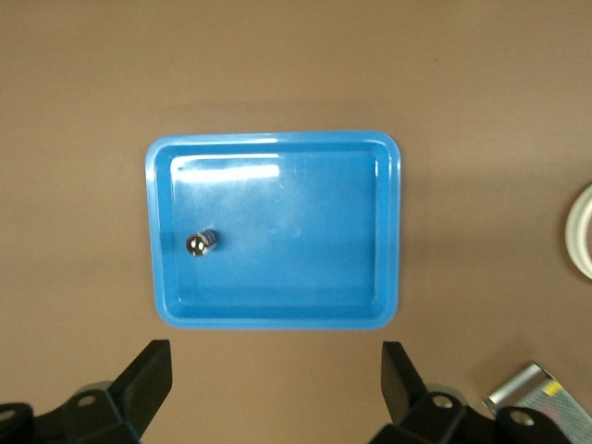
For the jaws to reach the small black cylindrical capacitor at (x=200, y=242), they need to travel 117 mm left, 14 mm up and 299 mm forward.
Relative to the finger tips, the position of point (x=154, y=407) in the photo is lower.
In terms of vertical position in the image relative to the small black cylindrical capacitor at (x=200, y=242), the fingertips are further down.
